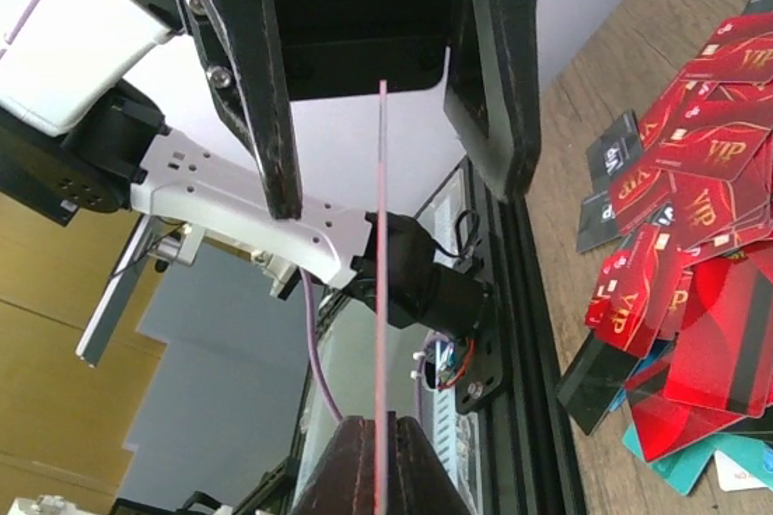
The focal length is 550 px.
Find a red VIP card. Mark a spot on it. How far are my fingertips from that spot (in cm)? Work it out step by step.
Where the fingertips would meet: pixel (380, 447), depth ~ 9.5 cm
Red VIP card: pixel (727, 344), depth ~ 28.5 cm
Ahead = object depth - fingertip depth = 28.5 - 9.5 = 19.0 cm
Right of the fingertips ~ 18.6 cm
Down from the fingertips ~ 1.5 cm
Straight-line distance = sqrt(ahead**2 + right**2 + down**2) = sqrt(19.0**2 + 18.6**2 + 1.5**2) = 26.6 cm
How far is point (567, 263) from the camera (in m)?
0.459
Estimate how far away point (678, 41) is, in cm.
44.9
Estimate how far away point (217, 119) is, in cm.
77.0
